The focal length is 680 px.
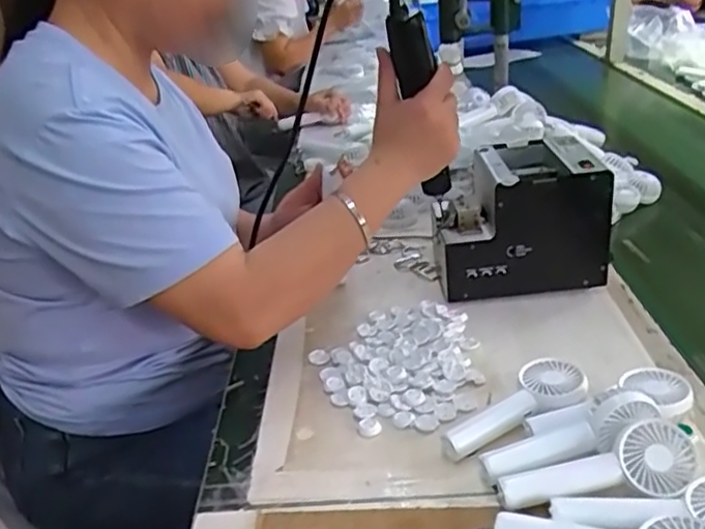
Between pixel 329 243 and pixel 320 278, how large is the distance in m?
0.036

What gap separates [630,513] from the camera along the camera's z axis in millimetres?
463

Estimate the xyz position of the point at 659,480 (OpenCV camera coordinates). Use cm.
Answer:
(22.2, 15.7, 49.3)

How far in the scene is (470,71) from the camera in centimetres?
181.8

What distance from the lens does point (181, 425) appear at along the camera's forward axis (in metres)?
0.768

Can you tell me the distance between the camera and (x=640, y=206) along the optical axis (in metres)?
0.984

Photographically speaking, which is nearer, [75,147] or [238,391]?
[75,147]

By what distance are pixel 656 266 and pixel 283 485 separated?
1.874ft

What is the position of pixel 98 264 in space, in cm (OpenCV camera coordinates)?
(-23.1, 0.0, 62.2)

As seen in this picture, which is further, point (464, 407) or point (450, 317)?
point (450, 317)

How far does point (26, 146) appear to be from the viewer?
1.981ft

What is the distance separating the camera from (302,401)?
0.645 m

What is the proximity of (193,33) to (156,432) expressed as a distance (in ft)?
1.678

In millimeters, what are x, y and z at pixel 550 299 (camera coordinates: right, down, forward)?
(222, 40, 767)

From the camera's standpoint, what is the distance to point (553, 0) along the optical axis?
85.32 inches

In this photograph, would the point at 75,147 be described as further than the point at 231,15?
No

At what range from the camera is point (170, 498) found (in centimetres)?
71.5

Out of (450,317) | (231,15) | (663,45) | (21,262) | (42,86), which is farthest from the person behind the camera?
(663,45)

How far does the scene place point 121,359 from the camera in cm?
73.1

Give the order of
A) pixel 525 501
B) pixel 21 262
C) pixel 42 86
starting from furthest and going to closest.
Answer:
pixel 21 262 → pixel 42 86 → pixel 525 501

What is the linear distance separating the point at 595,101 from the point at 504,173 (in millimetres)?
1296

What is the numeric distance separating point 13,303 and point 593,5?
201.6cm

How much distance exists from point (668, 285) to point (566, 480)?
44.3 cm
